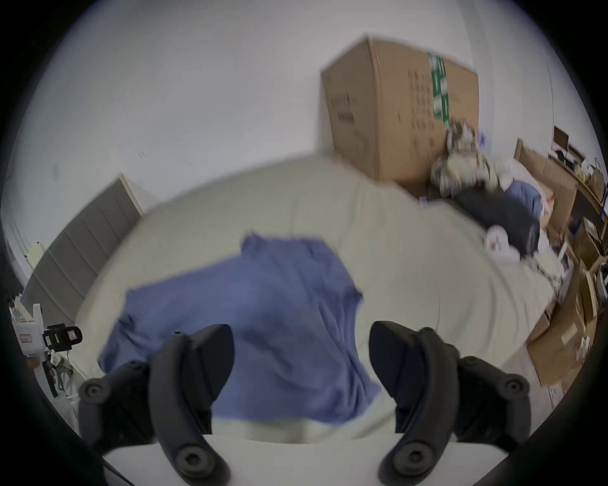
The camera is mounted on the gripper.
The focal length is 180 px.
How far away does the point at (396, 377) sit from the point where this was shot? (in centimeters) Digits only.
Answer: 5.2
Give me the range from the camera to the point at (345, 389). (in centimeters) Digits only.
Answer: 18.3
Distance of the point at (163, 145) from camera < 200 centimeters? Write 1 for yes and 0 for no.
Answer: 1
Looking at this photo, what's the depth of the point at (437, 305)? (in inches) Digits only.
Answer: 9.6
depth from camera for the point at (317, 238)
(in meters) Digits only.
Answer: 0.410
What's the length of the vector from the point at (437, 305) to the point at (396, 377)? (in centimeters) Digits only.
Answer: 27.9
